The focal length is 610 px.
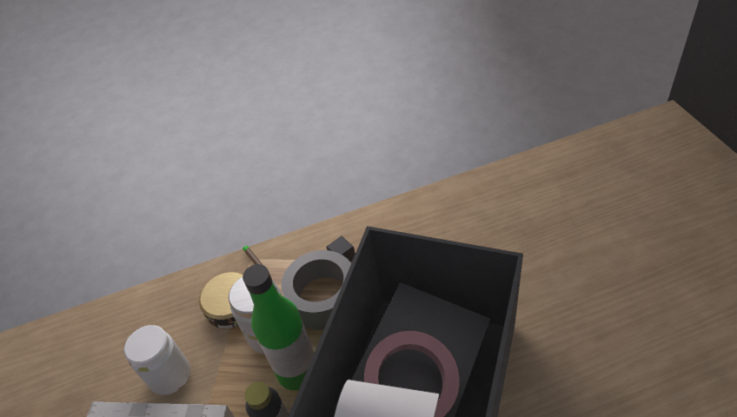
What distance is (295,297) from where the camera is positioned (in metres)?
0.876

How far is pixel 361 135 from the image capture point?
6.984 ft

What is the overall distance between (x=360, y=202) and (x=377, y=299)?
1046 mm

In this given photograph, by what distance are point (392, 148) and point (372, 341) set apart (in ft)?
4.497

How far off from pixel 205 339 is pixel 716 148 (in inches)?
35.47

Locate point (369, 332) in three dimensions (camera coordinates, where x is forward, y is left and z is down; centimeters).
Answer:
(86.8, -0.2, 17.7)

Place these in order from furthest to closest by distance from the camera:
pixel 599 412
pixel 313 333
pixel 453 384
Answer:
pixel 313 333 > pixel 599 412 > pixel 453 384

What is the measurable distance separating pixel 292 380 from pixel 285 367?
0.115 feet

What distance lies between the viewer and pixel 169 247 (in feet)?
6.188

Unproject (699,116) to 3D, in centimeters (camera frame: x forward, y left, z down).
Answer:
(108.2, -58.9, -16.3)

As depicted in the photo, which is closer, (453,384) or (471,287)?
(453,384)

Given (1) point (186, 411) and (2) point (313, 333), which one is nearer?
(1) point (186, 411)

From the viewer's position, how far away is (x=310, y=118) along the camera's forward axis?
2222 mm

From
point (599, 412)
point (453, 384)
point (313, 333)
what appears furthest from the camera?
point (313, 333)

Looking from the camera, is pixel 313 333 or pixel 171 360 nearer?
pixel 171 360

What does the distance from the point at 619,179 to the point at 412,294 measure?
1.507ft

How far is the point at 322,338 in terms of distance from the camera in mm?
686

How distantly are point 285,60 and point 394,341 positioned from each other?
6.499ft

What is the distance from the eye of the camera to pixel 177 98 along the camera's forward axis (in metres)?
2.403

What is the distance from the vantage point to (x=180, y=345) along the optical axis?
0.905 metres

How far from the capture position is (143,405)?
0.799 metres

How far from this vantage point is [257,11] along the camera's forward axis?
9.118ft

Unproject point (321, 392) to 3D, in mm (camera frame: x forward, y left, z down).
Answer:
(703, 55, 213)
